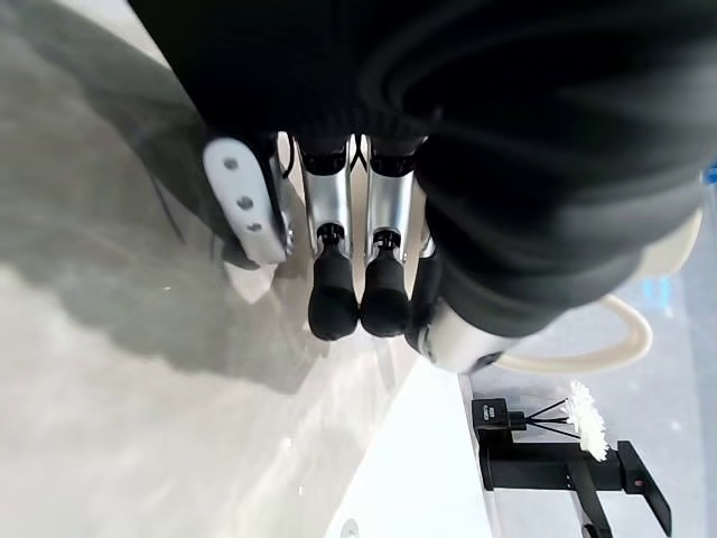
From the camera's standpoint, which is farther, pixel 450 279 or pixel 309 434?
pixel 309 434

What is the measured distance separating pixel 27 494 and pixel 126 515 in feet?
0.064

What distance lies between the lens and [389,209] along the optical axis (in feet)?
0.437

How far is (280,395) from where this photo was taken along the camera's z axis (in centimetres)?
12.2

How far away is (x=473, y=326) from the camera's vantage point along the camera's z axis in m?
0.088

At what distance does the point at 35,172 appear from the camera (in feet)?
0.232

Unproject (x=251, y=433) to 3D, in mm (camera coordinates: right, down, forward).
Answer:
(-35, 43, 107)

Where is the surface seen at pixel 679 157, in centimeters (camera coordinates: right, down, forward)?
(4.1, -1.7, 4.5)

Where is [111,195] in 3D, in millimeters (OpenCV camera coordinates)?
(-60, -23, 84)

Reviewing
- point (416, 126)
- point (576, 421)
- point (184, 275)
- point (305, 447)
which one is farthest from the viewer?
point (576, 421)

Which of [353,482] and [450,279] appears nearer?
[450,279]

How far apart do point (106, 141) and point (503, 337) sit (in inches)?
4.26

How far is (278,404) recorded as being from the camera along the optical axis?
0.120 metres

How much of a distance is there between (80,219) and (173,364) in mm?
39

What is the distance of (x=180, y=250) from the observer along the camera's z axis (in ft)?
0.320

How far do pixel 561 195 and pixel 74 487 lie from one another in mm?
103

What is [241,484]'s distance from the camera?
10.0 cm

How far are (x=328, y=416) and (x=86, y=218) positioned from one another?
0.107m

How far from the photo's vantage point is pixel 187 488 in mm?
87

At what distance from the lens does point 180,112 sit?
0.105m

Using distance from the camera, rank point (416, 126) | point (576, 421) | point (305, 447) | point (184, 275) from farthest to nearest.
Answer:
point (576, 421)
point (305, 447)
point (184, 275)
point (416, 126)

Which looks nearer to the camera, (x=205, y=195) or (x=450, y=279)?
(x=450, y=279)

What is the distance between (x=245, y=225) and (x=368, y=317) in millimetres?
51
